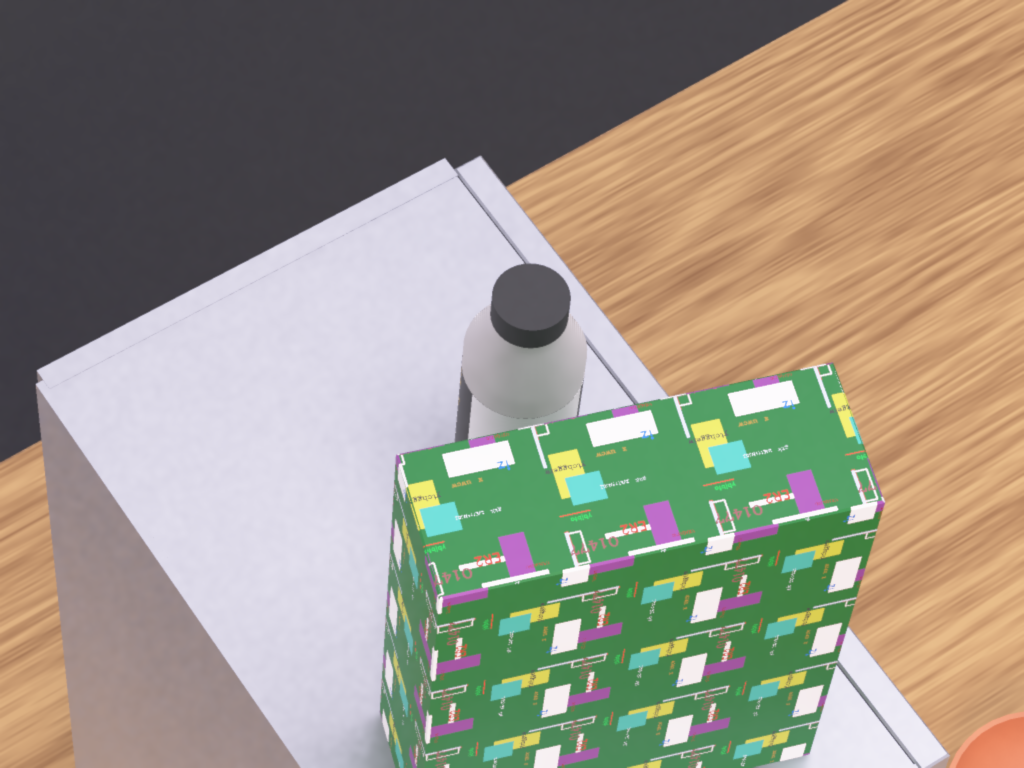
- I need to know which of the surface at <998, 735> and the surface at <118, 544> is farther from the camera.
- the surface at <998, 735>
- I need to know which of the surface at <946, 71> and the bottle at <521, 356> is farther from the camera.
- the surface at <946, 71>
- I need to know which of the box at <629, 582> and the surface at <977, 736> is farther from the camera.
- the surface at <977, 736>
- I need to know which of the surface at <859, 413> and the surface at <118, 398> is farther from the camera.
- the surface at <859, 413>
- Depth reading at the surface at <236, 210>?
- around 10.3 ft
